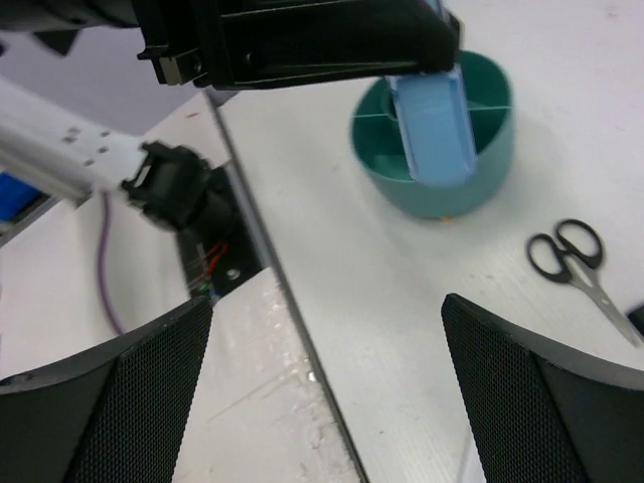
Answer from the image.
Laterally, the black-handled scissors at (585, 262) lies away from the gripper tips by 222 millimeters to the right.
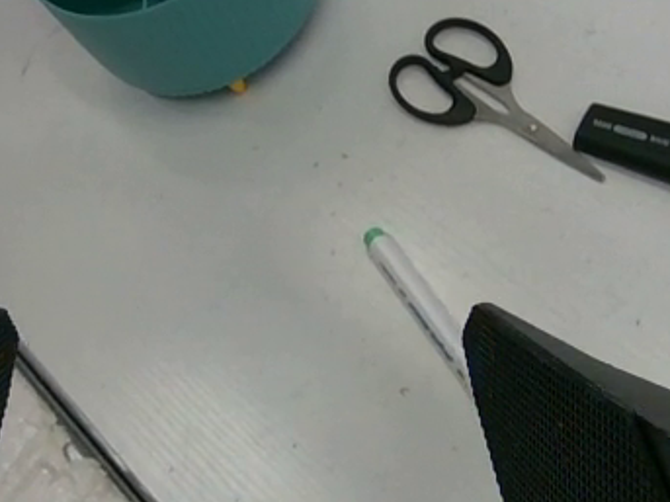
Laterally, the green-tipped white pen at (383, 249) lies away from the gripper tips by 65 millimeters to the right.
